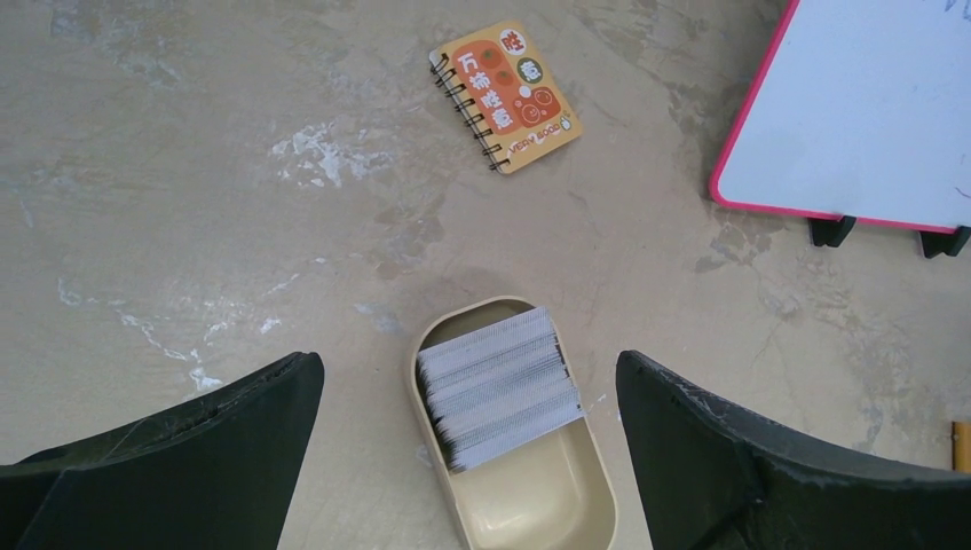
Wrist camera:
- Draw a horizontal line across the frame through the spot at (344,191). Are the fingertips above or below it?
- In the frame, the fingertips are below the spot at (344,191).
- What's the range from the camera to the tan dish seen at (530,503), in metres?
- Maybe 0.350 meters.
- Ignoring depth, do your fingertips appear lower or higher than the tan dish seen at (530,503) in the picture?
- The fingertips are higher in the picture.
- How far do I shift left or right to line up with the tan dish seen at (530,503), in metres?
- Maybe 0.035 meters to the right.
